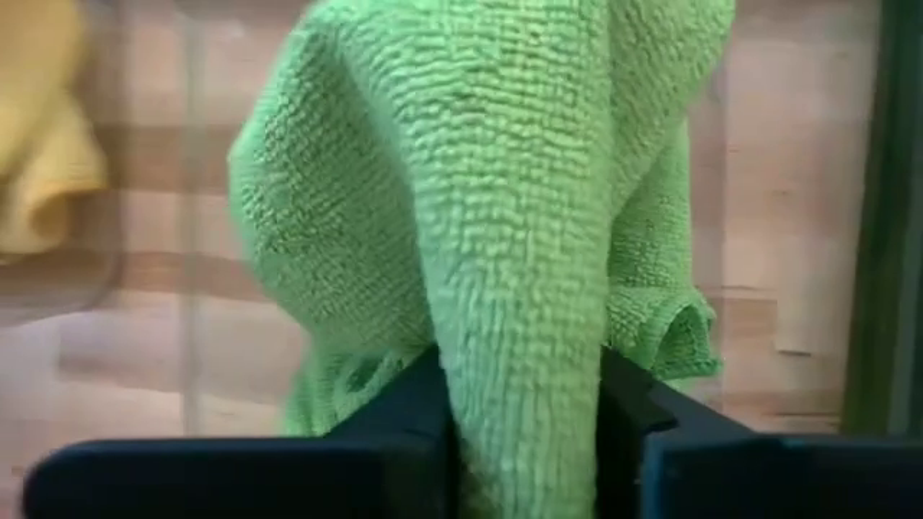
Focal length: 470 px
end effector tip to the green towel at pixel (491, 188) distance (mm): 54
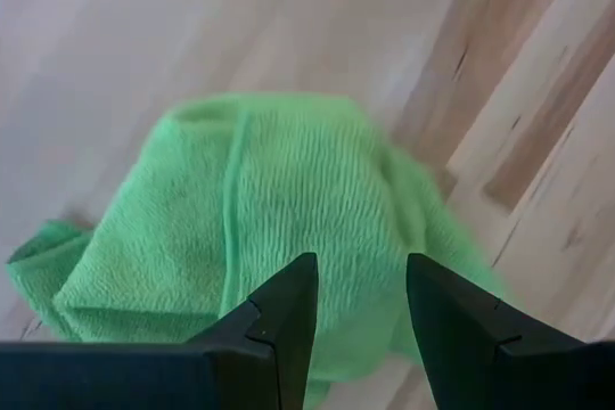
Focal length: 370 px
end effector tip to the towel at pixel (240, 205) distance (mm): 50
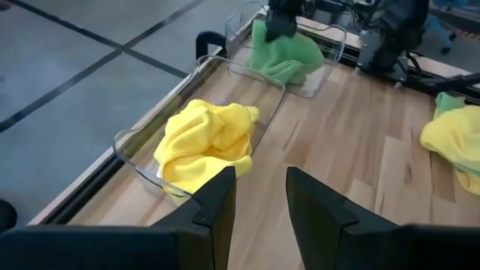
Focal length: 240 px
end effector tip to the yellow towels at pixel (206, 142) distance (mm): 251
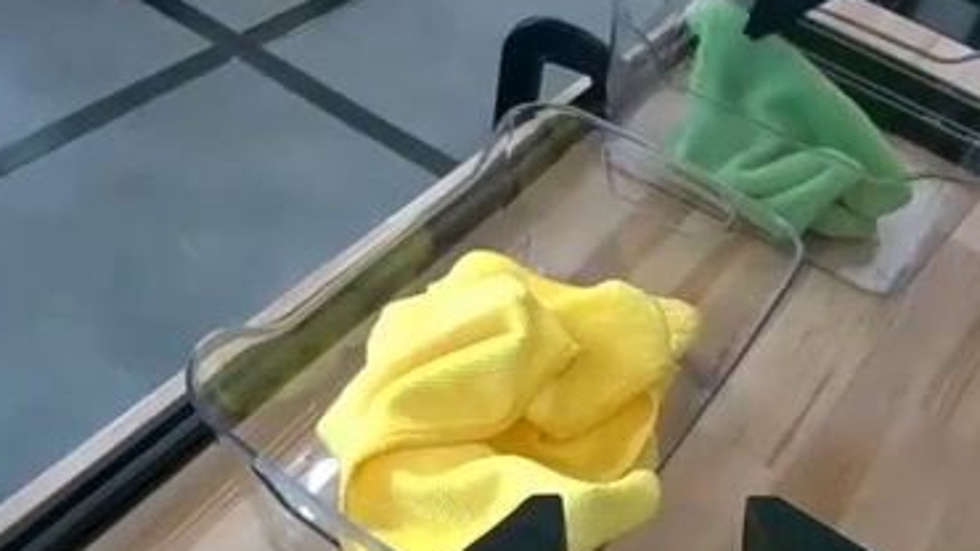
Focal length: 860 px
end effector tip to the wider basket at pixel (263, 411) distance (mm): 370
